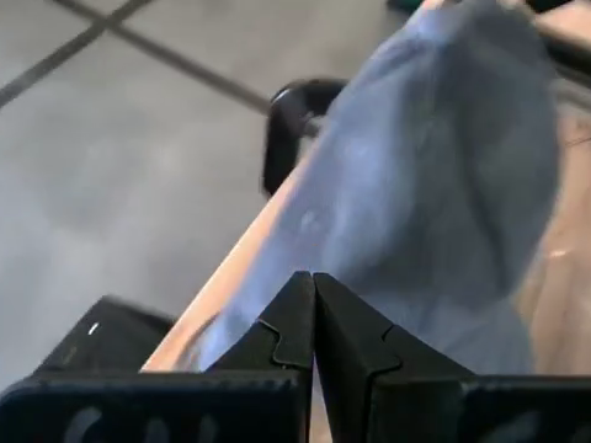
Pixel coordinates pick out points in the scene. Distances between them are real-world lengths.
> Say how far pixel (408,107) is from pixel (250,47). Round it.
1.72 metres
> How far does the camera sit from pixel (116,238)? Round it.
1.22 metres
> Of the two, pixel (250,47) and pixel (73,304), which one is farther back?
pixel (250,47)
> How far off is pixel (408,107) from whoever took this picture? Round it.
0.13 metres
